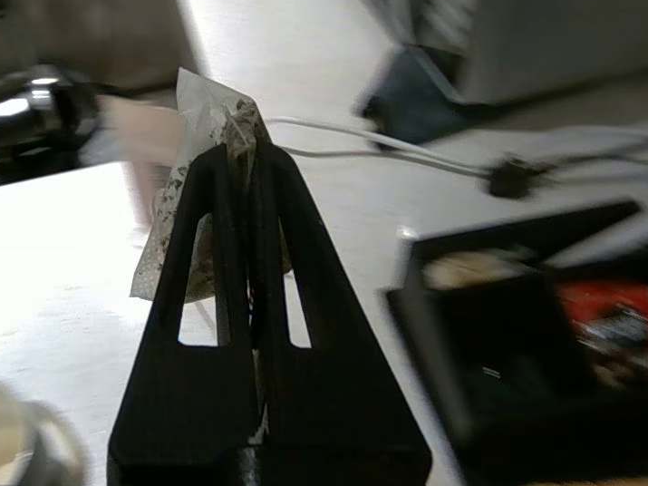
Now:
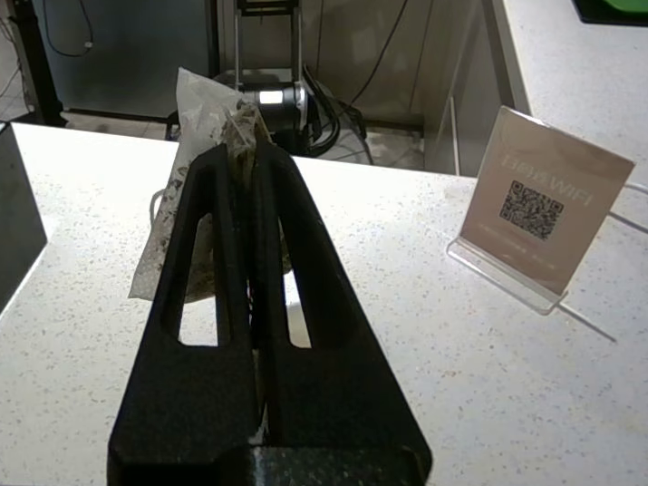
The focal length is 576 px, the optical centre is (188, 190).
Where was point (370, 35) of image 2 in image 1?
[101, 11]
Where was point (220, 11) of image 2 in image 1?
out of view
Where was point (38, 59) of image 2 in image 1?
out of view
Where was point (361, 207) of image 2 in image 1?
[51, 224]
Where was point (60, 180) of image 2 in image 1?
out of view
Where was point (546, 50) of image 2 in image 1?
out of view
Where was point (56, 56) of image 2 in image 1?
out of view
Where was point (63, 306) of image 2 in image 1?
out of view
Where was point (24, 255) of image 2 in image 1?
out of view
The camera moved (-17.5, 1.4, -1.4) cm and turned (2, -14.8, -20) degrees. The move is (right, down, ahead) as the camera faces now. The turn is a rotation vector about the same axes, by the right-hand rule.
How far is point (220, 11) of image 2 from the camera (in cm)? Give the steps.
Match in image 1: out of view, so can't triangulate
Depth ≈ 169.4 cm
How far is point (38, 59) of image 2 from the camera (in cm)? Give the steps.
Match in image 1: out of view, so can't triangulate
Depth ≈ 166.1 cm
